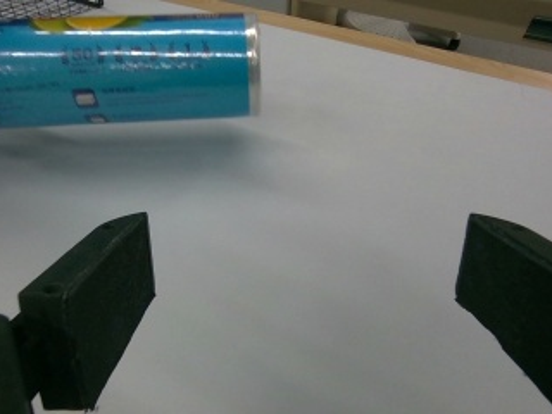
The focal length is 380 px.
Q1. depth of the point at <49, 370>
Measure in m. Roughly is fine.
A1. 0.06

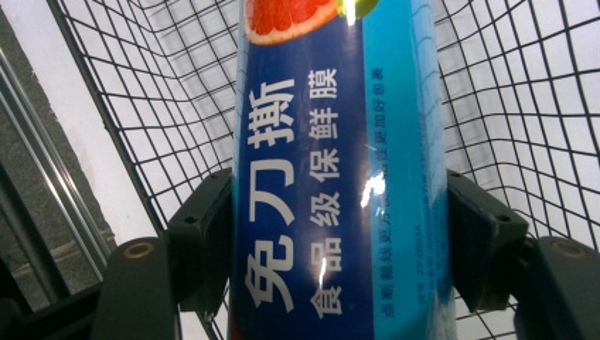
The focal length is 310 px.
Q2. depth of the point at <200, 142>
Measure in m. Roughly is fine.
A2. 0.18

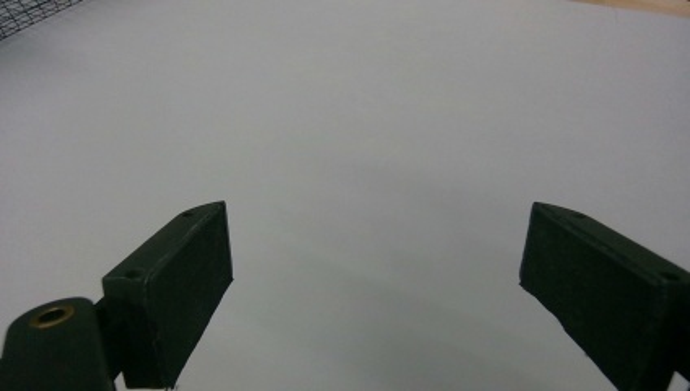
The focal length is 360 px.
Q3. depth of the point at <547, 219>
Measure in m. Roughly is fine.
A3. 0.09

